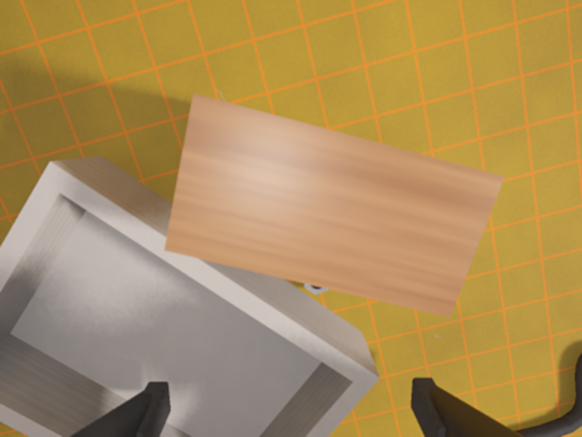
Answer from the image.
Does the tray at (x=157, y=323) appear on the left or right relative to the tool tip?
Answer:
Hmm, left.
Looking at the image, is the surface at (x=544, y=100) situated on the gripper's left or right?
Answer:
Easy: right.
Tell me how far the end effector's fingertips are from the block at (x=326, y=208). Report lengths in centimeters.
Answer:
That's about 8.9 centimeters.
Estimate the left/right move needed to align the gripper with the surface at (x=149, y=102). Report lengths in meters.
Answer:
0.049 meters left or so.
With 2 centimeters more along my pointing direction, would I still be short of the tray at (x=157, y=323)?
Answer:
no
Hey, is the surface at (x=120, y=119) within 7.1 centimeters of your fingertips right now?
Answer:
no
